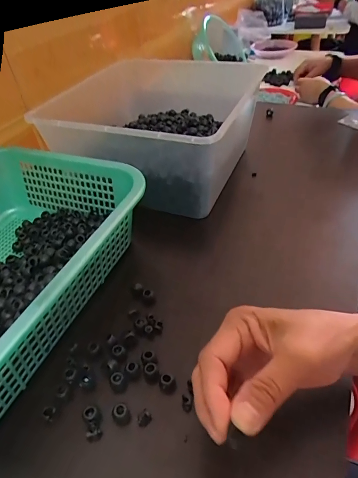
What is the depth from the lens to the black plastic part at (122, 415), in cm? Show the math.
Opposite edges: (121, 402), (121, 425)
True size across the line of sight ≈ 2.1 cm
Size in pixels = 425 - 402 = 23 px
Focal length ≈ 330 px
Distance = focal length · true size / size in pixels = 330 · 2.1 / 23 = 30.1 cm
